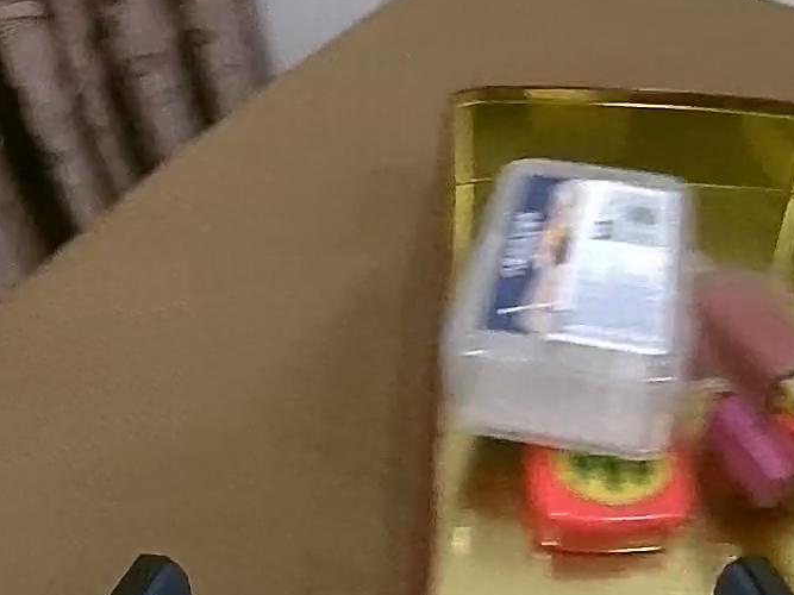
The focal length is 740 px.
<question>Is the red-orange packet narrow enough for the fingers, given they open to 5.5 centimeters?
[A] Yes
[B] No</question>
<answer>A</answer>
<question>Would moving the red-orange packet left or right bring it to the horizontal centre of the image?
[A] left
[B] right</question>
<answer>A</answer>
